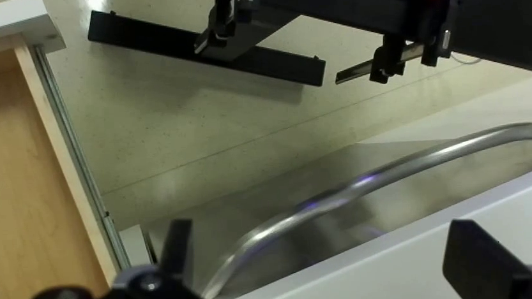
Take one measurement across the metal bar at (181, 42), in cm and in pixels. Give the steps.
Actual span ≈ 59.0 cm
Edges: (90, 24), (323, 72)
Span in pixels = √((323 − 90)² + (72 − 24)²) = 238 px
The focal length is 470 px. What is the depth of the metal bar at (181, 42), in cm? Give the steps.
Distance = focal length × actual span ÷ span in pixels = 470 × 59.0 ÷ 238 = 116.5 cm
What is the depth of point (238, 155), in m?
1.264
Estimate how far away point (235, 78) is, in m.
1.223
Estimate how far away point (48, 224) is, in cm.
54.6
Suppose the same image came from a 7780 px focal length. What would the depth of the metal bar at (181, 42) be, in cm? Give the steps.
Distance = focal length × actual span ÷ span in pixels = 7780 × 59.0 ÷ 238 = 1928.7 cm
